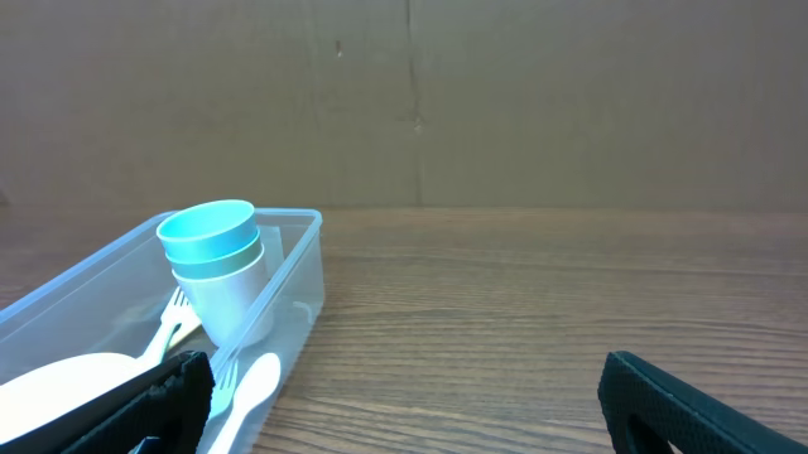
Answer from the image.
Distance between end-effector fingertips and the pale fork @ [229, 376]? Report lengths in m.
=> 0.187 m
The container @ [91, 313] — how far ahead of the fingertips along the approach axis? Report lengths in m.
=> 0.207 m
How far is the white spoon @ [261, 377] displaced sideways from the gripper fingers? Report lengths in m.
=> 0.109 m left
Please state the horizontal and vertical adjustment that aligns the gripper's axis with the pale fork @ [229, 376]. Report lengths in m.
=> 0.102 m left, 0.111 m down
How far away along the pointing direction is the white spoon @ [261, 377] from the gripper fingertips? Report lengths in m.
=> 0.167 m
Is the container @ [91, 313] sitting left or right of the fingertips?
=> Left
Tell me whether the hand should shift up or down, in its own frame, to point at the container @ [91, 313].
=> Down
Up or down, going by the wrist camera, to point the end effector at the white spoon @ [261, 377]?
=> Down
